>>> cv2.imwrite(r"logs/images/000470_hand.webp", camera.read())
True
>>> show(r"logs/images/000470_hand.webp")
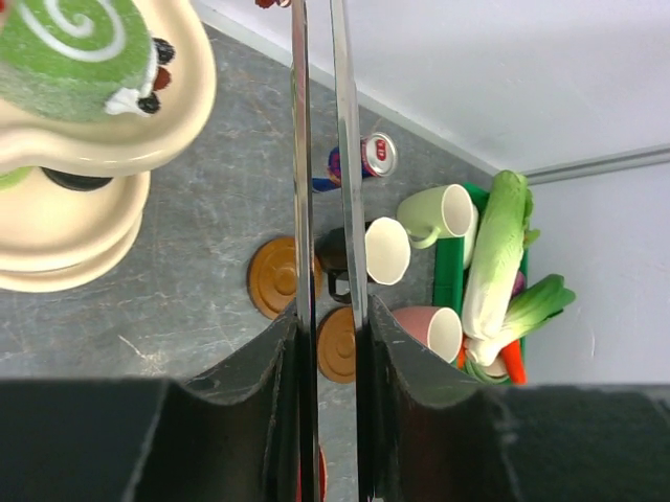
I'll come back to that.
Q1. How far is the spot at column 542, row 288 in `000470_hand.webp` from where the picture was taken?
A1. 74.7 centimetres.

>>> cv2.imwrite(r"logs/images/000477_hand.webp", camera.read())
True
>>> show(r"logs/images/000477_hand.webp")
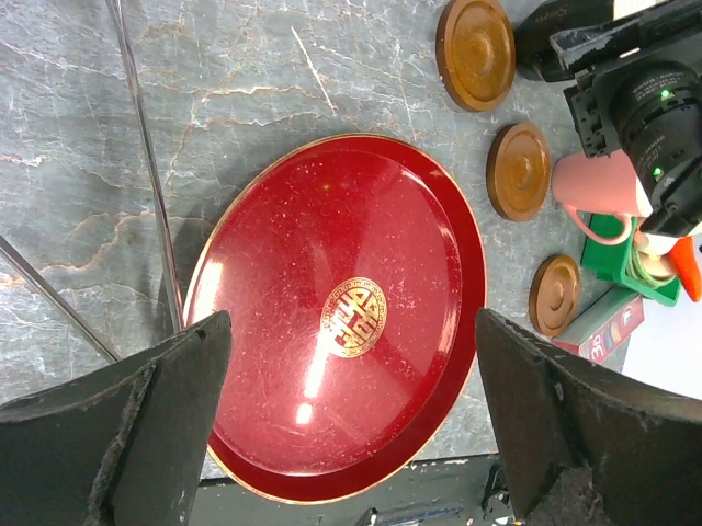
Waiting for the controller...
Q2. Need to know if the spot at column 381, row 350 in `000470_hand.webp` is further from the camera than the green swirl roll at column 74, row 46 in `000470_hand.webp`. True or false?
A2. False.

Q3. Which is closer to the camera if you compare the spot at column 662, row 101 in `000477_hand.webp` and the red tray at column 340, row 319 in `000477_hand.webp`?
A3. The spot at column 662, row 101 in `000477_hand.webp`.

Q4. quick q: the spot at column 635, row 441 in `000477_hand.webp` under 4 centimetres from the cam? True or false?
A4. False.

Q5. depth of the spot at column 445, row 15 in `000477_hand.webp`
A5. 38.5 centimetres.

